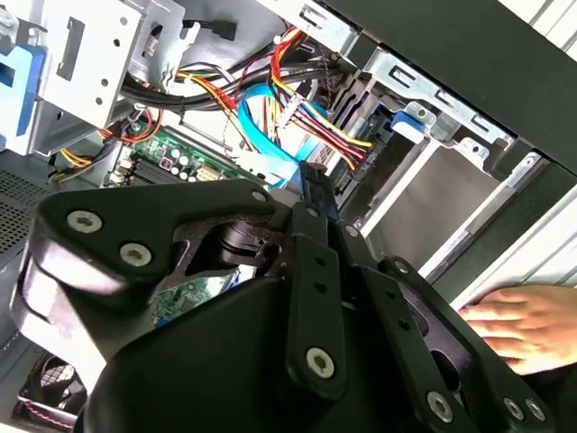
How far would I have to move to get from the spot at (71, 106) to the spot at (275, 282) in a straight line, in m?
It's about 0.153 m.

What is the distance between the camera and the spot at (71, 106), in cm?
It's roughly 17.7 cm from the lens.

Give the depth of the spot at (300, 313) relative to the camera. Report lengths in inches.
Close to 2.9 in.

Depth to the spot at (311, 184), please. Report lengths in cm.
Roughly 14.8 cm from the viewpoint.

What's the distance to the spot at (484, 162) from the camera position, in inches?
Estimated at 7.3 in.

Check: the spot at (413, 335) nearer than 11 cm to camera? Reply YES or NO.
YES

